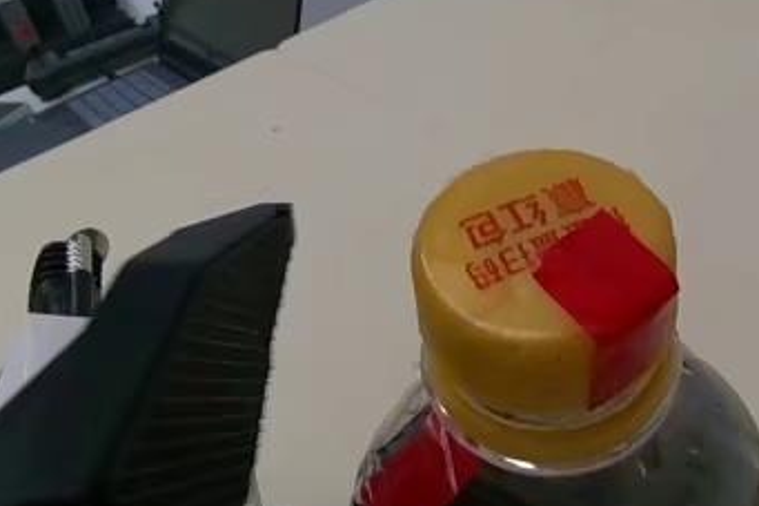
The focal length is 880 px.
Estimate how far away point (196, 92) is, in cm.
63.5
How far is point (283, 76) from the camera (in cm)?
62.2
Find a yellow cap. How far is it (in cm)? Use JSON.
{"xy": [513, 359], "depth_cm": 9.4}
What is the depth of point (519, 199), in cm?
10.5
